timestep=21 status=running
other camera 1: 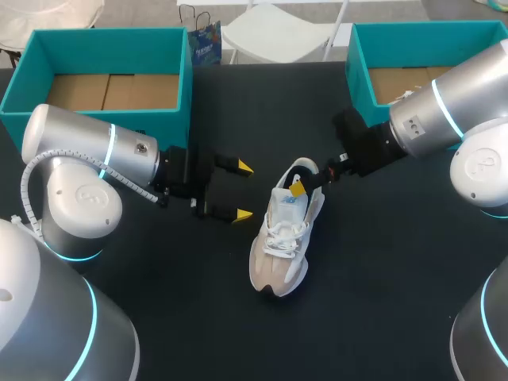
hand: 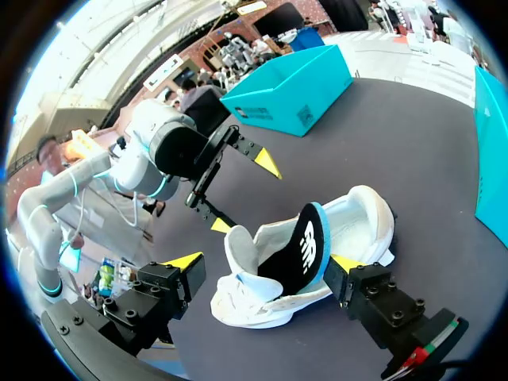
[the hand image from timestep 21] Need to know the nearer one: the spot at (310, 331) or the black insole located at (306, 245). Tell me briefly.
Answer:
The black insole located at (306, 245) is nearer the lens.
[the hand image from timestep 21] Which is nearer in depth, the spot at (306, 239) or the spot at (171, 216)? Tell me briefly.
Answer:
The spot at (306, 239) is nearer.
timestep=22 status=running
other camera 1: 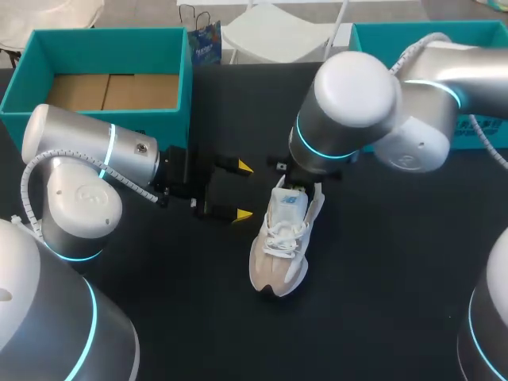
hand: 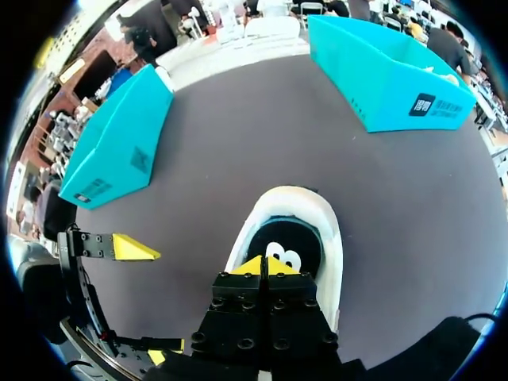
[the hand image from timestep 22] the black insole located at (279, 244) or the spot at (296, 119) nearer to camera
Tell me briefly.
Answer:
I'd say the black insole located at (279, 244).
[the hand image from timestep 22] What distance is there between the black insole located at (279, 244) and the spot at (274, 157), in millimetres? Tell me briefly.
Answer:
Somewhere around 155 mm.
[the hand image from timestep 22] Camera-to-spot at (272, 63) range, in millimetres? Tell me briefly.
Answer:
It's 343 mm away.
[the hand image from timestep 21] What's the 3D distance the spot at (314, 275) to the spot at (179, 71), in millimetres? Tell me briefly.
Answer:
They're about 7580 mm apart.
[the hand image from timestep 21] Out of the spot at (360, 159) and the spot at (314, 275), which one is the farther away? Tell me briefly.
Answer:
The more distant is the spot at (360, 159).
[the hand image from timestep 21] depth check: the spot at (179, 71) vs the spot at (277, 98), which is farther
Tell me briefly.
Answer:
That would be the spot at (179, 71).
